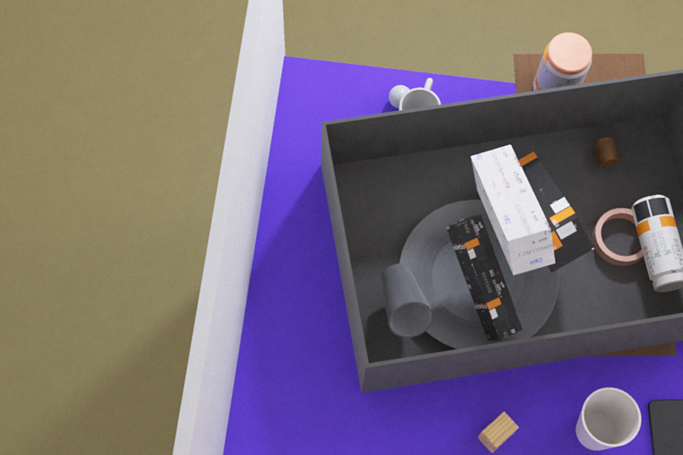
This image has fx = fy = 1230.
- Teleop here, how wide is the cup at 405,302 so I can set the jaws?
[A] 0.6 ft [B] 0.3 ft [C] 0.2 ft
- C
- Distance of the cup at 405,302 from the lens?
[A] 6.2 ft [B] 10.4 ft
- A
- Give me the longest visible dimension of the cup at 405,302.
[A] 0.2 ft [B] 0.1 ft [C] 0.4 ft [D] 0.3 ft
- C
